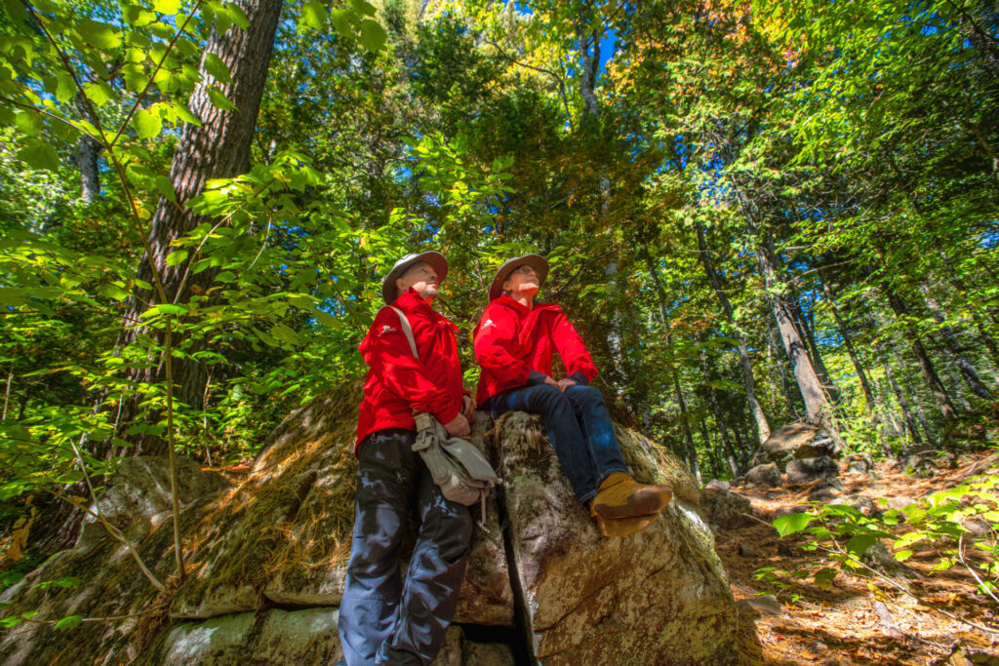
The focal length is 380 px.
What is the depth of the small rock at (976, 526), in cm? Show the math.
Edges: (963, 521), (990, 531)
Real size ≈ 33.1 cm
Size in pixels = √((990 - 963)² + (531 - 521)²) = 29 px
Depth = focal length · real size / size in pixels = 380 · 33.1 / 29 = 433.7 cm
